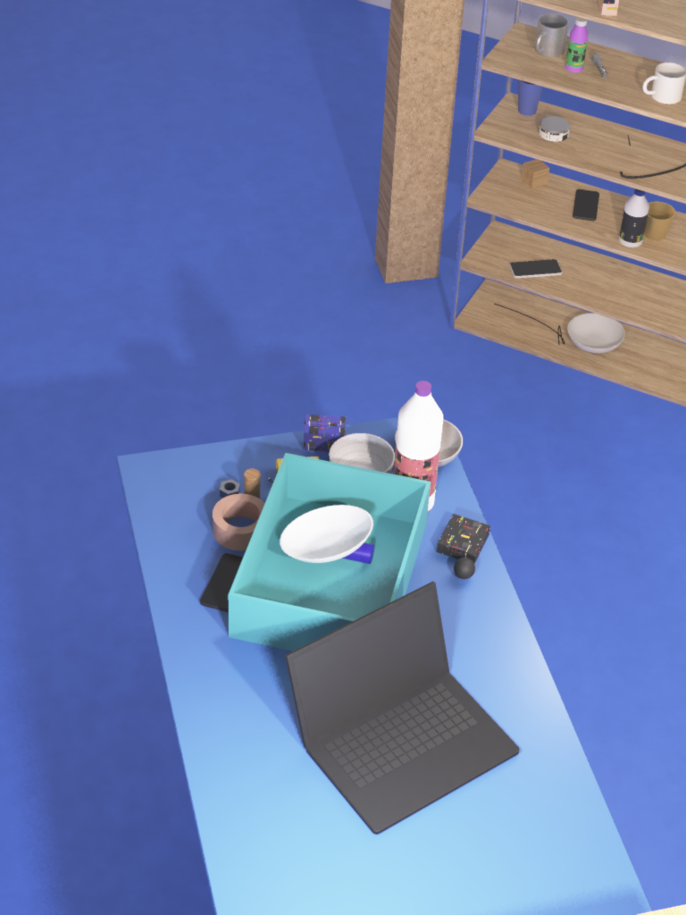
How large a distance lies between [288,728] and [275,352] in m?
2.14

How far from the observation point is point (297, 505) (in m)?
3.51

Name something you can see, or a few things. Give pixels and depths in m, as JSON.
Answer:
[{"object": "nut", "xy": [229, 486], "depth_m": 3.531}, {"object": "cylinder", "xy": [252, 482], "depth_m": 3.464}]

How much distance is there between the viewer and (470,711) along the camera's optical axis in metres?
3.12

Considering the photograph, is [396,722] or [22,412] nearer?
[396,722]

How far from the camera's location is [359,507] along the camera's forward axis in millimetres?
3406

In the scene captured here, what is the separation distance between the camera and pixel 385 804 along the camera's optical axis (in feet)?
9.73

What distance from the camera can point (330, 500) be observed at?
3.50 meters

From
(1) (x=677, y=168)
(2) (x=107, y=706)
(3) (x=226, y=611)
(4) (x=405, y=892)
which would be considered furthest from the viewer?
(1) (x=677, y=168)

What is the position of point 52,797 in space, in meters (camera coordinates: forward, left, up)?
(3.895, 0.663, -0.775)

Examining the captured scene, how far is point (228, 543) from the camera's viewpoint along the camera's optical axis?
3.40 meters

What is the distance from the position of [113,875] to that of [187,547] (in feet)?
2.74

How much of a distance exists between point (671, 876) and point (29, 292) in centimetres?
264.3

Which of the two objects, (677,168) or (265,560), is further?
(677,168)

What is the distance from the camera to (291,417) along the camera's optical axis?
486.8 centimetres

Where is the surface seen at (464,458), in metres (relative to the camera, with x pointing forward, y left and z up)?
(4.771, -0.338, -0.004)

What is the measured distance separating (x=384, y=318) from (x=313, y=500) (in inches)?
70.40

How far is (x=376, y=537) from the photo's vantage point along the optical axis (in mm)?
3448
